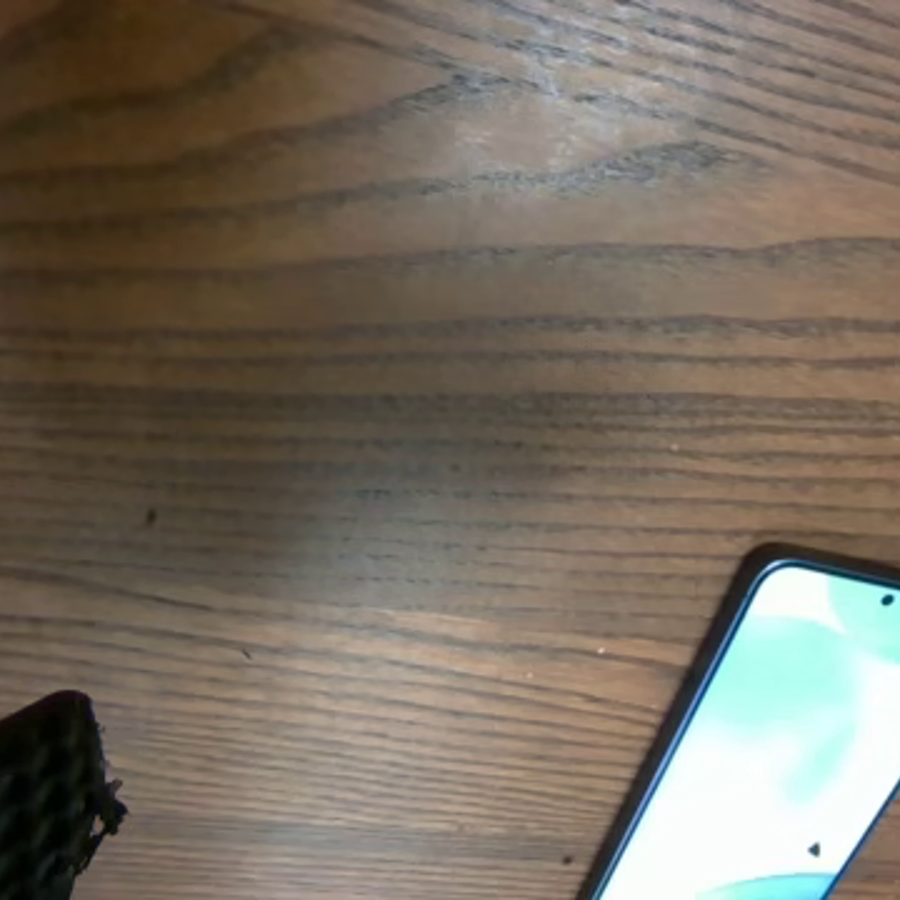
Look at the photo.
<question>Compute the distance along the gripper's forward axis from the finger tips to the phone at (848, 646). Use a full sentence.</question>
<answer>The gripper's remaining advance to be level with the phone is 0.097 meters.</answer>
<question>left or right of the gripper, the phone? Use a full sentence.</question>
<answer>To reach the phone, the hand has to go right.</answer>
